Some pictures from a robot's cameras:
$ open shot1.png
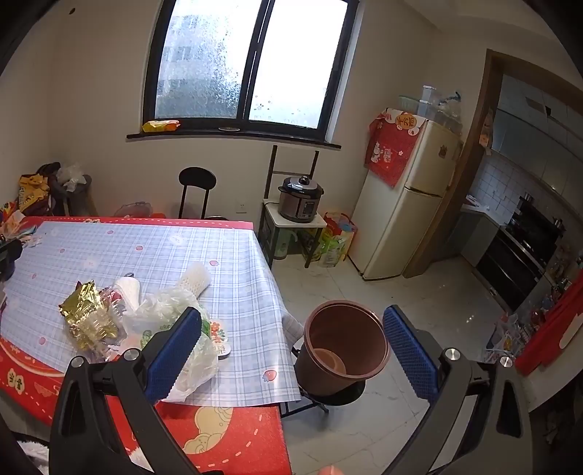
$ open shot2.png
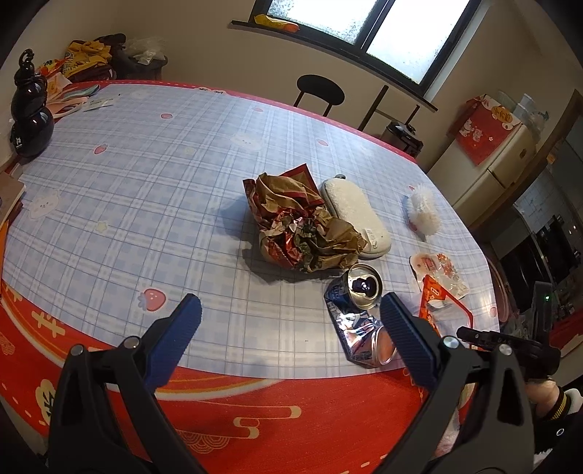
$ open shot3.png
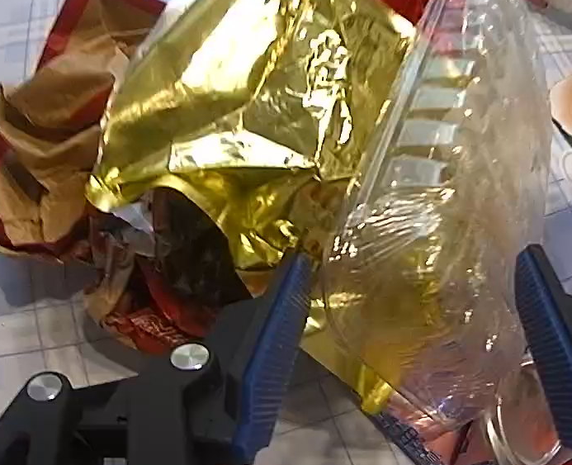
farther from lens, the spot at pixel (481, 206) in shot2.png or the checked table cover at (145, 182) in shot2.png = spot at pixel (481, 206) in shot2.png
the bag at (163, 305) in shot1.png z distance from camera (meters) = 0.37
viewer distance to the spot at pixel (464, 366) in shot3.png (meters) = 0.13
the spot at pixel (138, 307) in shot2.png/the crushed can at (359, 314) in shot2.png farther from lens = crushed can at (359, 314) in shot2.png
